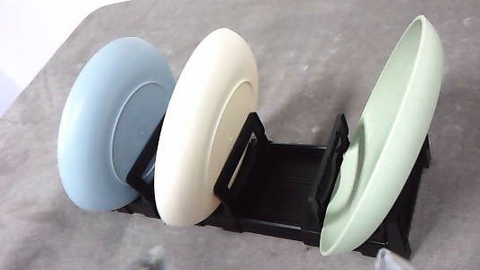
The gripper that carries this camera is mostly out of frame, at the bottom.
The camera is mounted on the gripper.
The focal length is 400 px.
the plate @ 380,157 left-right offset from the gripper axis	right by 64 mm
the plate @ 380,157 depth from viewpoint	241 mm
